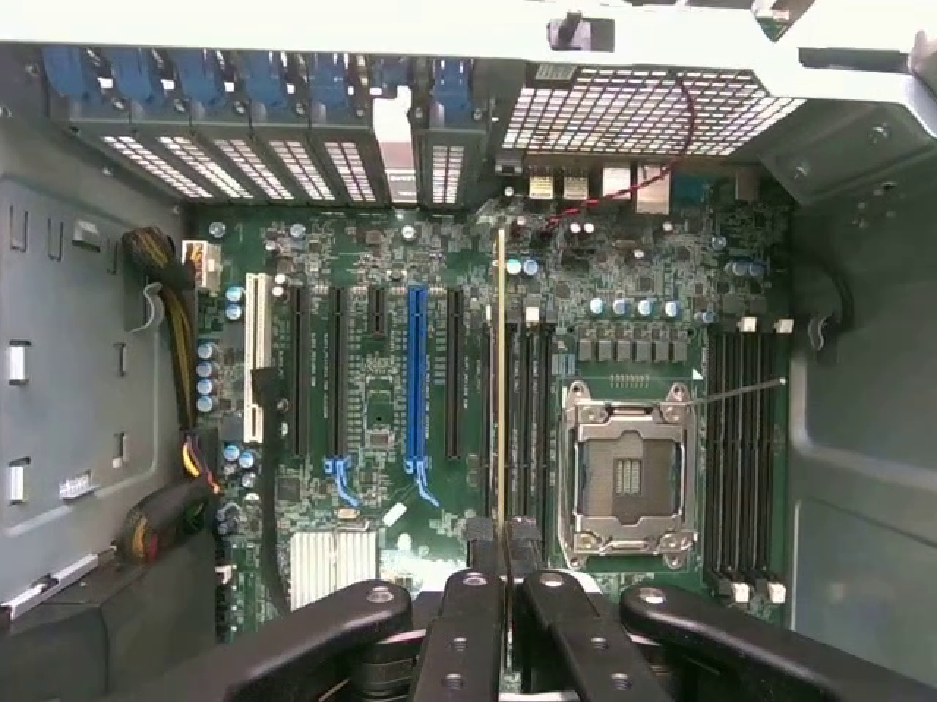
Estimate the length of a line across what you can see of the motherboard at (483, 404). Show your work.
Actual size ≈ 31.6 cm
Edge pixels: (199, 414), (783, 394)
Size in the image = √((783 - 199)² + (414 - 394)²) = 584 px
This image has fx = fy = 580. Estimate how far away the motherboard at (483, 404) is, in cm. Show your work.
Depth = focal length × actual size / size in the image = 580 × 31.6 / 584 = 31.4 cm
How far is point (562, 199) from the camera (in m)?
0.31
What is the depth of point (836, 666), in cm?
8.1
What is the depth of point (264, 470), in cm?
29.2
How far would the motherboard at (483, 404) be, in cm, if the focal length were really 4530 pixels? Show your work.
Depth = focal length × actual size / size in the image = 4530 × 31.6 / 584 = 245.1 cm
